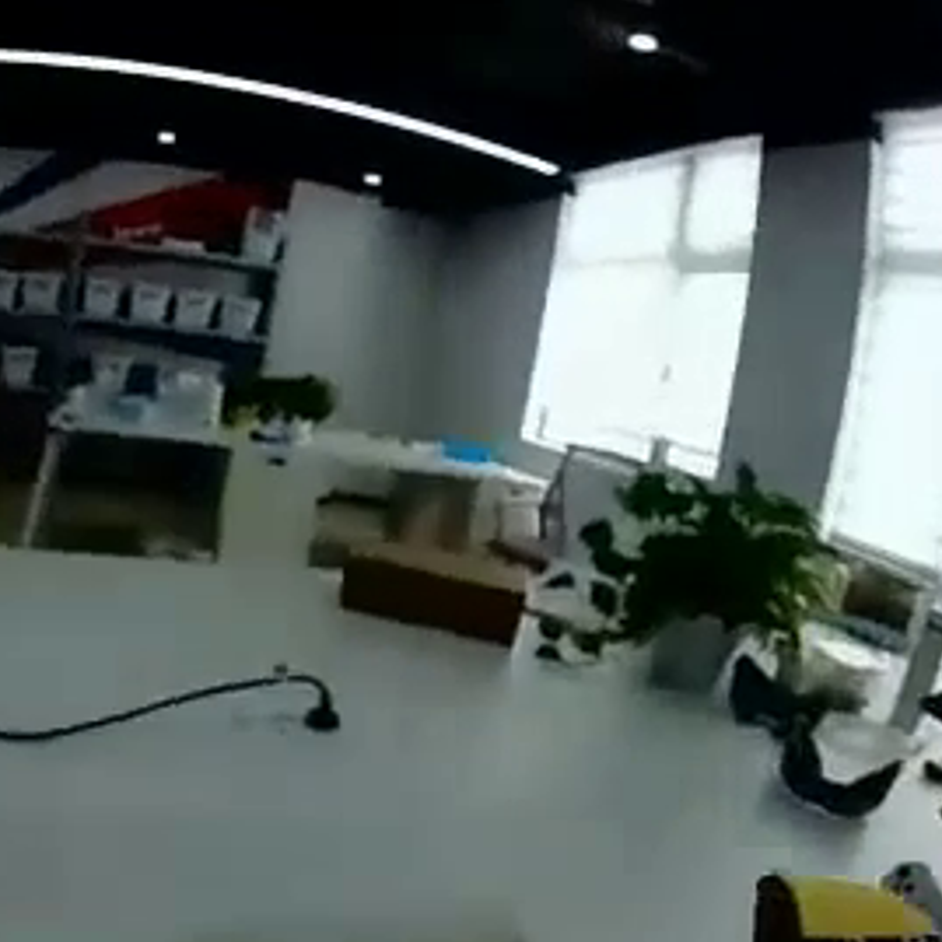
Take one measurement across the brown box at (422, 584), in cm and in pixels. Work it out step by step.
Actual size ≈ 29.3 cm
Opposite edges: (344, 567), (522, 607)
Size in the image = sqrt((522 - 344)^2 + (607 - 567)^2) = 182 px
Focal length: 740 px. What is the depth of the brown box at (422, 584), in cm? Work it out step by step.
Distance from the camera = focal length * actual size / size in the image = 740 * 29.3 / 182 = 119.1 cm
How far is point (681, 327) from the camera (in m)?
3.521
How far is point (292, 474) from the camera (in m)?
3.300
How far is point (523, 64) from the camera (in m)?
3.496
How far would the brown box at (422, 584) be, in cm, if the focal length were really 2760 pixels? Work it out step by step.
Distance from the camera = focal length * actual size / size in the image = 2760 * 29.3 / 182 = 444.3 cm
